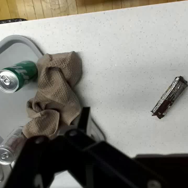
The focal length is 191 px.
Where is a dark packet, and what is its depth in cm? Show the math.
Position in the image: (169, 97)
Edge pixels: (155, 115), (183, 78)
Size in the image = sqrt((183 - 155)^2 + (115 - 78)^2) = 46 px
Physical size: about 12.3 cm
Distance from the camera = focal length * physical size / size in the image = 191 * 12.3 / 46 = 51.1 cm
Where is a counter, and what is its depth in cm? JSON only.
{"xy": [136, 52], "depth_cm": 48.3}
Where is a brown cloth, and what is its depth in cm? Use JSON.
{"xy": [57, 86], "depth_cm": 46.2}
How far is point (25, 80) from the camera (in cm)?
44.5
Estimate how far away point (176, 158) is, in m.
0.093
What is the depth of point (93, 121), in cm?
56.4
